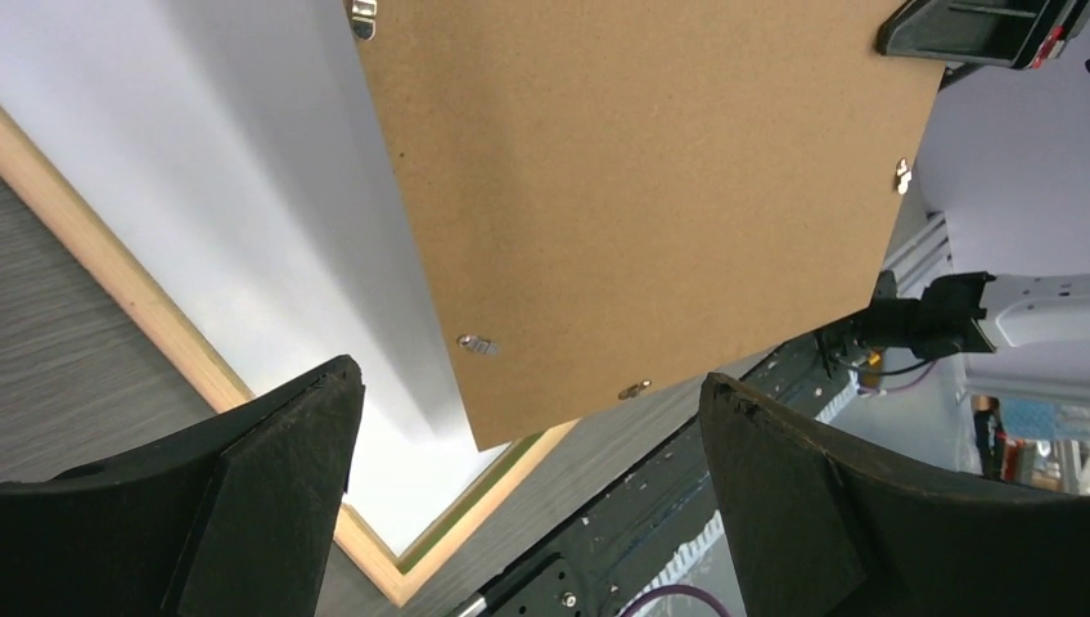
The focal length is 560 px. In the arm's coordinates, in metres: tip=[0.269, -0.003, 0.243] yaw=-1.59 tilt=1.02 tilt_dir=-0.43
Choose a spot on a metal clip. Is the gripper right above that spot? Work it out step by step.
Metal clip: at (365, 31)
Where the gripper would land: (331, 344)
Error right in the image ≈ -0.028 m (measured parallel to the ground, though from here the point appears right of the landing spot)
Error up in the image ≈ 0.116 m
Image right, in the arm's axes = (cos(yaw), sin(yaw)) = (cos(-1.59), sin(-1.59)) = (-0.019, -1.000)
Image up, in the arm's axes = (-sin(yaw), cos(yaw)) = (1.000, -0.019)
Move = error right × image right + error up × image up = -0.028 × (-0.019, -1.000) + 0.116 × (1.000, -0.019) = (0.117, 0.026) m
Target = tip + move = (0.269, -0.003) + (0.117, 0.026) = (0.386, 0.023) m
Distance to move = √(0.117² + 0.026²) = 0.120 m
Lined up (within 0.02 m)? 0.120 ≥ 0.02, so no
